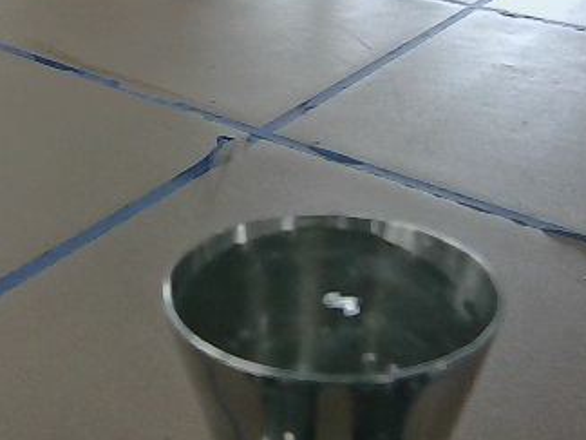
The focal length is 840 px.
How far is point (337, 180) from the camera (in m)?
0.51
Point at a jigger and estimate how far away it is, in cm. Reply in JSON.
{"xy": [337, 334], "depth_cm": 13.9}
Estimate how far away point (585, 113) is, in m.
0.63
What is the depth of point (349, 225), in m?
0.14
